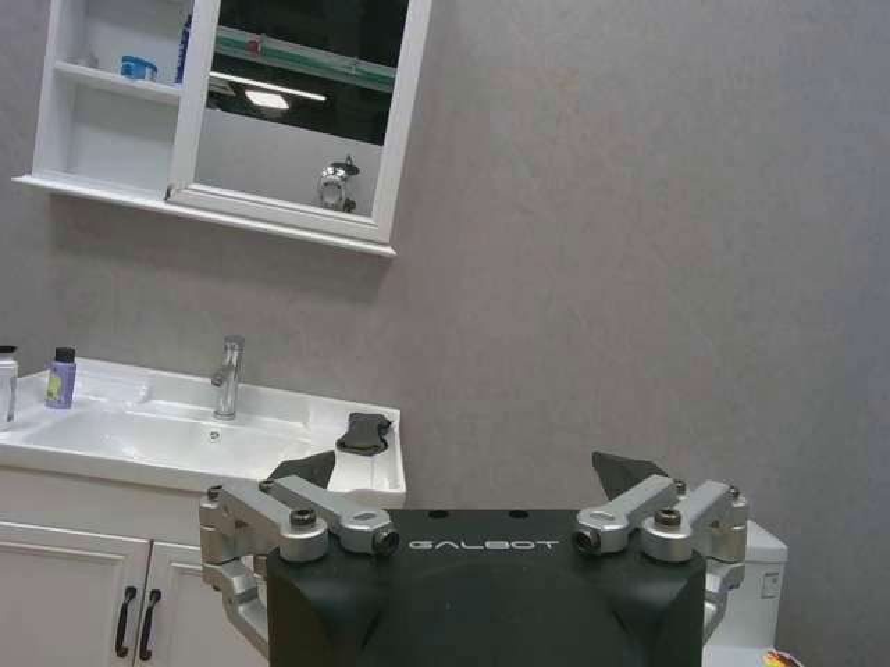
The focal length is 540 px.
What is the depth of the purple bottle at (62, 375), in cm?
109.8
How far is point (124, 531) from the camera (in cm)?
86.1
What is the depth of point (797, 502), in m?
1.472
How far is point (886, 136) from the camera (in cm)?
134.2
